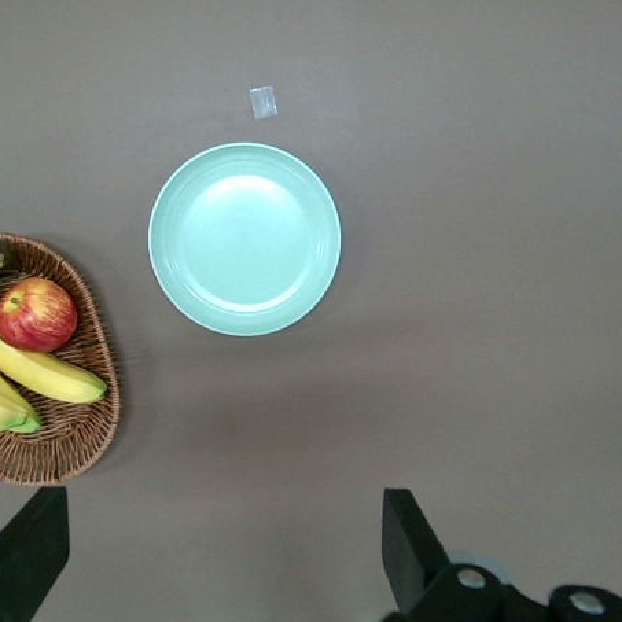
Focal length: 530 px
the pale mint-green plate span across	7.8 inches
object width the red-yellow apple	3.0 inches
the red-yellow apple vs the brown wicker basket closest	the red-yellow apple
